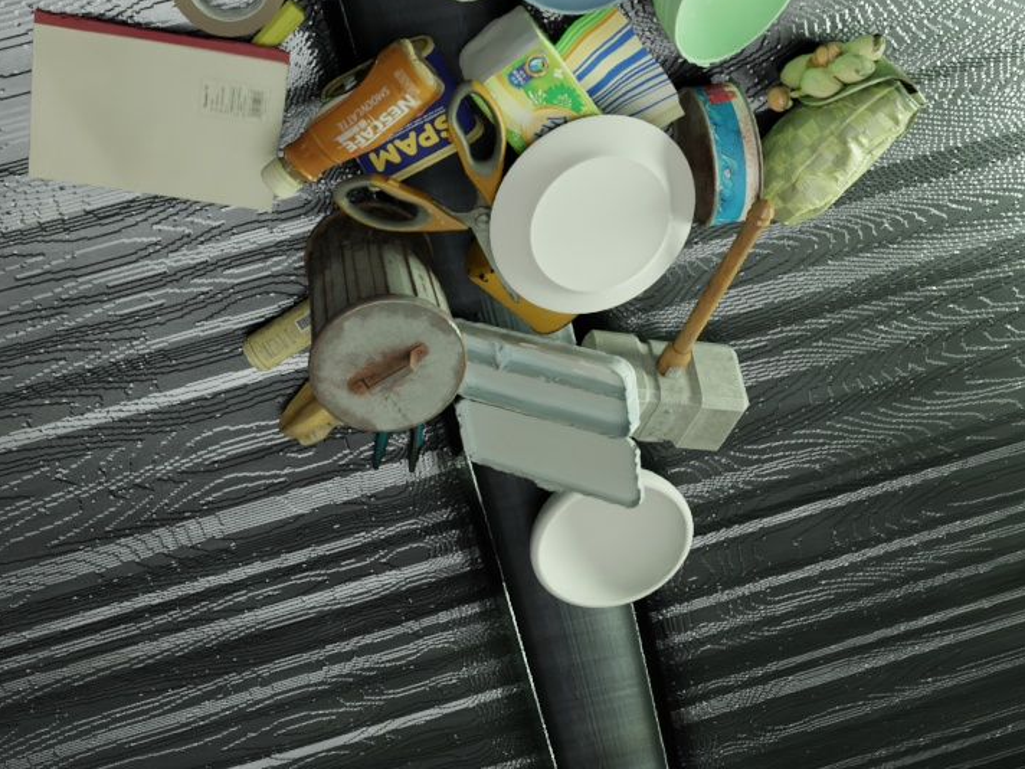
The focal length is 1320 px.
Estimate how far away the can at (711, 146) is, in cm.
119.7
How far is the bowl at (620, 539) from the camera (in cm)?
142.1
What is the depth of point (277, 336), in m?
1.230
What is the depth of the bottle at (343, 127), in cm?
109.2
